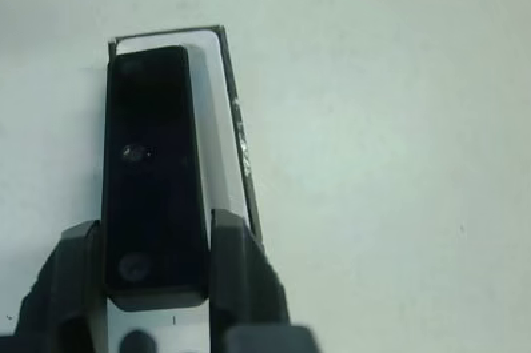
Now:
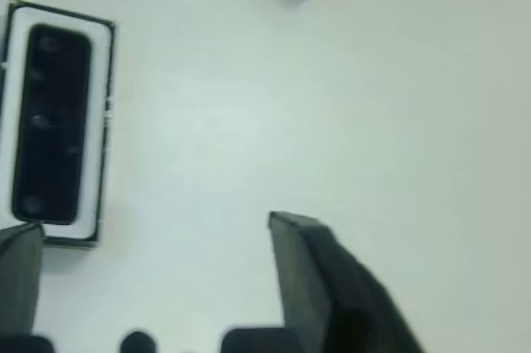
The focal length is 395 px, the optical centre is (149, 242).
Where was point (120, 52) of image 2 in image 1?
[228, 63]
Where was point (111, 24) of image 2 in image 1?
[217, 29]
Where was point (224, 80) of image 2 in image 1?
[358, 55]
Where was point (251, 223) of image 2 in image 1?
[450, 211]
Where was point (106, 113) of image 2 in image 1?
[232, 121]
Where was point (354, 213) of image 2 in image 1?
out of view
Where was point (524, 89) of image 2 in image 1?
out of view
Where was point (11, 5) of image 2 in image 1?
[111, 45]
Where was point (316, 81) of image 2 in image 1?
[476, 25]
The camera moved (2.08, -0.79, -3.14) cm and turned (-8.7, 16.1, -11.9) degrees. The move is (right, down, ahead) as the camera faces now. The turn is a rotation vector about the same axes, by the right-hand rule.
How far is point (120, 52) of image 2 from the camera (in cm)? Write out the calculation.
In image 1: (228, 63)
Lens distortion: small
With the camera's turn undone = (228, 63) rotated by (8.7, -16.1, 11.9) degrees = (162, 2)
Disparity in y = 2 - 52 = -50 px
Pixels from centre = 2 - 242 = -240 px
Depth = (focal length * move down - pixels from centre * move ahead) / disparity = (395 * (-0.79) - (-240) * (-3.14)) / (-50) = (-312.05 - 753.6) / (-50) = -1065.65 / (-50) = 21.3 cm
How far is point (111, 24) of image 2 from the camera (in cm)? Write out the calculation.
In image 1: (217, 29)
Lens distortion: small
With the camera's turn undone = (217, 29) rotated by (8.7, -16.1, 11.9) degrees = (159, -40)
Disparity in y = -40 - 24 = -64 px
Pixels from centre = -40 - 242 = -282 px
Depth = (focal length * move down - pixels from centre * move ahead) / disparity = (395 * (-0.79) - (-282) * (-3.14)) / (-64) = (-312.05 - 885.48) / (-64) = -1197.53 / (-64) = 18.7 cm
